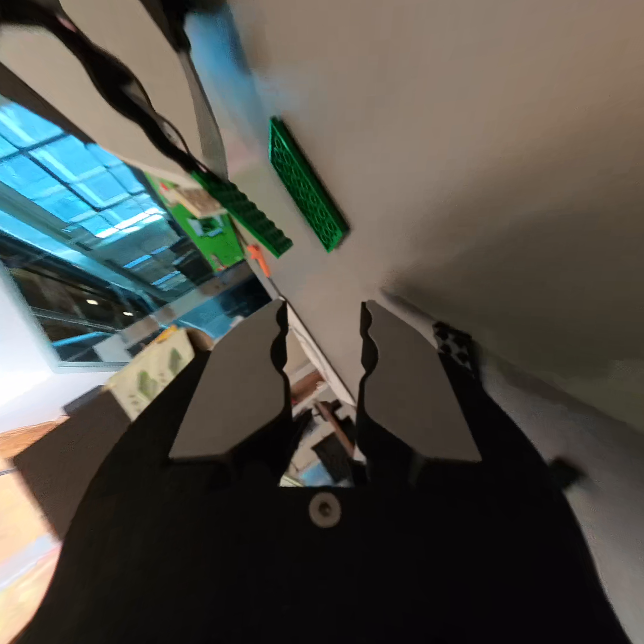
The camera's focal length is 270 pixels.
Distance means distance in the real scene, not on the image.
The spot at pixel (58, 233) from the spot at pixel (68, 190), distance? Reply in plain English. The estimated distance from the spot at pixel (68, 190) to the spot at pixel (58, 233) is 2.3 ft.
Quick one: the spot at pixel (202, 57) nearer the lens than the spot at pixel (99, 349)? Yes
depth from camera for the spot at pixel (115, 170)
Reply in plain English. The estimated depth of the spot at pixel (115, 170) from the camera is 14.7 ft.
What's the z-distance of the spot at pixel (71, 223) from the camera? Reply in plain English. The camera is separated from the spot at pixel (71, 223) by 15.4 ft.
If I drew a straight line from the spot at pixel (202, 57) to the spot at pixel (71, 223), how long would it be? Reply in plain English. The distance separating the spot at pixel (202, 57) and the spot at pixel (71, 223) is roughly 21.0 ft.
